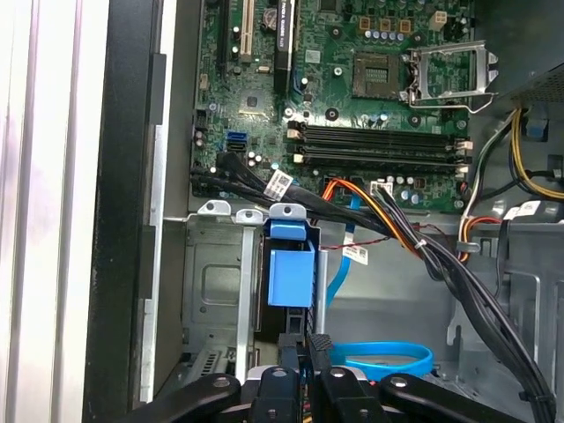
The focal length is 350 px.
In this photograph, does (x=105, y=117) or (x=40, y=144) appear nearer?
(x=105, y=117)

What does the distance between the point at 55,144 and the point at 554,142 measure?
468mm

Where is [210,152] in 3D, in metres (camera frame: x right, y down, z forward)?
(-0.060, -0.054, 0.303)

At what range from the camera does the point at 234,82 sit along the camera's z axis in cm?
30.7

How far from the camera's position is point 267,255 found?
168 millimetres

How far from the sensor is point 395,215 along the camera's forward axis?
26.0 centimetres

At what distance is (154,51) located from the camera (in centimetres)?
15.2

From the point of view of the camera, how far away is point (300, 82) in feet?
1.014

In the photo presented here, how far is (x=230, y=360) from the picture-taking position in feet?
0.936

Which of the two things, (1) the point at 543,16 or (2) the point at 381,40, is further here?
(2) the point at 381,40

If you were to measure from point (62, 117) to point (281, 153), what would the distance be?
0.206m

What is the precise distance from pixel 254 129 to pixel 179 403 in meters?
0.246

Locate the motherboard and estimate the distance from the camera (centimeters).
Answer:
[352, 88], 31.0 centimeters

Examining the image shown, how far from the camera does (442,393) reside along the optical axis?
102 mm

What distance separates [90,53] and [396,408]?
0.369 m

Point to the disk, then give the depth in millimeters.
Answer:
(290, 274), 164 millimeters

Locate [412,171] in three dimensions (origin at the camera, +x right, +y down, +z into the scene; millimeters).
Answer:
(116, -39, 305)

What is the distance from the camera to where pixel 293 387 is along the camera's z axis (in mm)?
105

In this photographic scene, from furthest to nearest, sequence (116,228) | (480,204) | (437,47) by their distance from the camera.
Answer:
(480,204) > (437,47) > (116,228)
